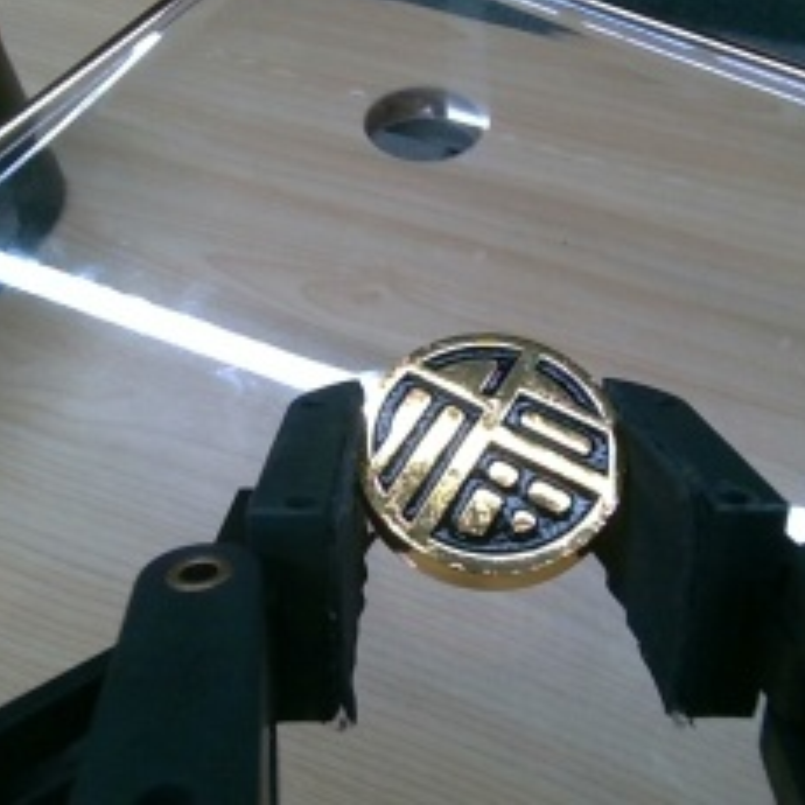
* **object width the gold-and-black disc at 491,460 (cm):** 3
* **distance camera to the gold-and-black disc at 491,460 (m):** 0.09
